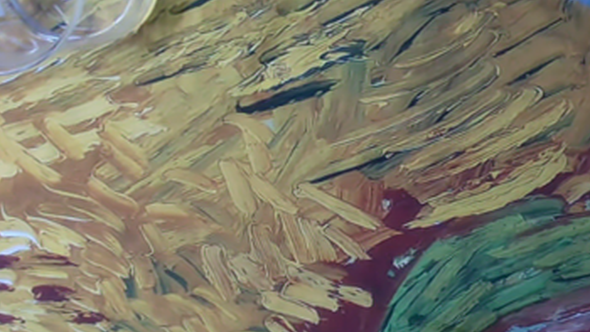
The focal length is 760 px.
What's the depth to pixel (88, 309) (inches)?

Pixel (88, 309) sits about 20.5 inches away.

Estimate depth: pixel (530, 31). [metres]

That's 0.439 metres.

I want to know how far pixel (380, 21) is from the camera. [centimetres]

Approximately 44.9 centimetres.

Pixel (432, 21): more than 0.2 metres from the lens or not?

yes

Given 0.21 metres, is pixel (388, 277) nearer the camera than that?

no

